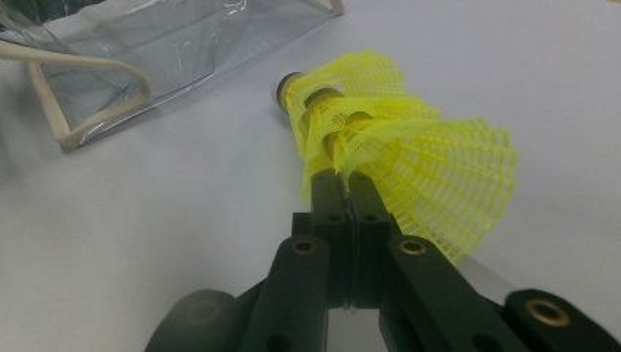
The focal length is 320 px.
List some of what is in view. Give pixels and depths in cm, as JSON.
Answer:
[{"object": "skirt", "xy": [410, 147], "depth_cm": 15.0}, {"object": "bag", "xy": [167, 44], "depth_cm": 28.9}]

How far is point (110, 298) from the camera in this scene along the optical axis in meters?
0.145

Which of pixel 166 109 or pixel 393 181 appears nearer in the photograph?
pixel 393 181

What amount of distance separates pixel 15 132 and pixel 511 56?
361mm

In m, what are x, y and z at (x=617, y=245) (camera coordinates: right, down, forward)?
(0.125, 0.028, 0.128)

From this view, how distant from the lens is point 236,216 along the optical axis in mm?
163

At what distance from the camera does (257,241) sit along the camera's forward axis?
15.3 cm

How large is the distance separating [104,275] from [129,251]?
1.5 centimetres

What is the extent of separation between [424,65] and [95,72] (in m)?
0.269

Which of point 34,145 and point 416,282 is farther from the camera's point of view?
point 34,145

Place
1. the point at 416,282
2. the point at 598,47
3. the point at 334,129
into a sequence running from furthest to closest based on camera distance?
the point at 598,47 > the point at 334,129 > the point at 416,282

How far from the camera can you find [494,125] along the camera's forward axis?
176 millimetres

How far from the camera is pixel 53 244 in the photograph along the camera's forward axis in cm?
16.8

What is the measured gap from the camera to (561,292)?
0.395ft

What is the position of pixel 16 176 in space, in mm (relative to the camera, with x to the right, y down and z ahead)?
(-191, 0, 206)

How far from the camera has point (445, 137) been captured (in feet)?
0.465

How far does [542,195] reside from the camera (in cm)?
14.6

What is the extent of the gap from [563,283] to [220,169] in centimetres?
16.9
